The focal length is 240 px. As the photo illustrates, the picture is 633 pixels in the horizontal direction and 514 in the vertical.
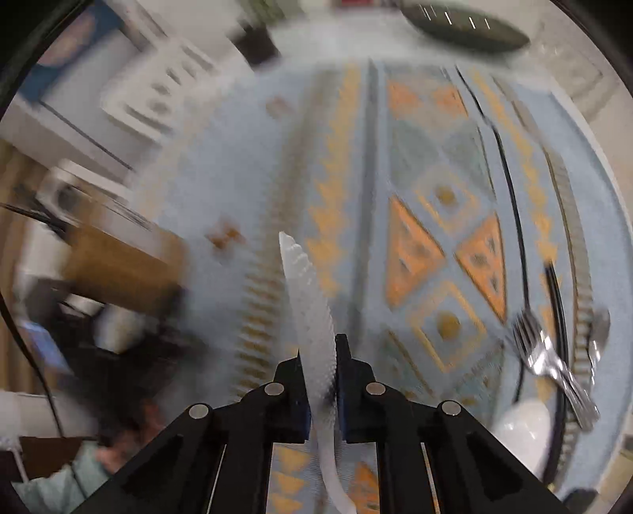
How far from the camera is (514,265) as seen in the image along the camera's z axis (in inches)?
5.80

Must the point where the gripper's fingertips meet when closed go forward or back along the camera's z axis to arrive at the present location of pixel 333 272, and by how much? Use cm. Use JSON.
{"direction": "forward", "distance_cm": 5.8}

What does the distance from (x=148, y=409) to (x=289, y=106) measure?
0.371 m

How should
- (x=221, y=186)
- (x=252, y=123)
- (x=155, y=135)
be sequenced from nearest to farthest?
(x=221, y=186)
(x=252, y=123)
(x=155, y=135)

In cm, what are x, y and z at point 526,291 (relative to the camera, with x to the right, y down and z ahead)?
(16.3, 0.8, 14.0)

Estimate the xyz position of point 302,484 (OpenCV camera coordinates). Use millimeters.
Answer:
(-13, 168, 148)

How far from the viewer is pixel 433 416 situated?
6.5cm

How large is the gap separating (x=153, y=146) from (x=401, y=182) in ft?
1.804

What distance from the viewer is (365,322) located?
0.565ft

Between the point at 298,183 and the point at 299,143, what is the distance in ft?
0.186

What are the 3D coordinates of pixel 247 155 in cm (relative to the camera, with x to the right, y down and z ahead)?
(-8.3, -14.7, 25.2)

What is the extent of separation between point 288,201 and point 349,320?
0.120 meters

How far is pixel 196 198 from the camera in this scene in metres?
0.257

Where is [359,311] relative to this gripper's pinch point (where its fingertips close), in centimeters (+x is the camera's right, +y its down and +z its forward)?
(2.9, -1.4, 4.6)

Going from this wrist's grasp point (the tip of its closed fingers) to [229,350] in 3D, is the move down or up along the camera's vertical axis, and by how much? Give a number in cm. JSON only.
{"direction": "down", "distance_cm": 2.4}

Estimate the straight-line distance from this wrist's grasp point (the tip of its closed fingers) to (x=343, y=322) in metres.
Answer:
0.050

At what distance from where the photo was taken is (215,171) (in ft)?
0.856

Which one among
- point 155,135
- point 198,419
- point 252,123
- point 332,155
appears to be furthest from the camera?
point 155,135

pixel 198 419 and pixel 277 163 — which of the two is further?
pixel 277 163

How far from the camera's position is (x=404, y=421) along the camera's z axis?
0.202ft

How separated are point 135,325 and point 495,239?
1.197ft

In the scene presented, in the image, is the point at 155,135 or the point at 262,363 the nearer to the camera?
the point at 262,363

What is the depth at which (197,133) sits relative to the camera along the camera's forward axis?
31.3 cm

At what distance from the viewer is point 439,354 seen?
15.2 cm

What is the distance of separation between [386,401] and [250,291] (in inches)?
6.17

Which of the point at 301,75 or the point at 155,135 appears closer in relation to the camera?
the point at 301,75

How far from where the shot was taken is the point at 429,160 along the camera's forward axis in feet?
0.613
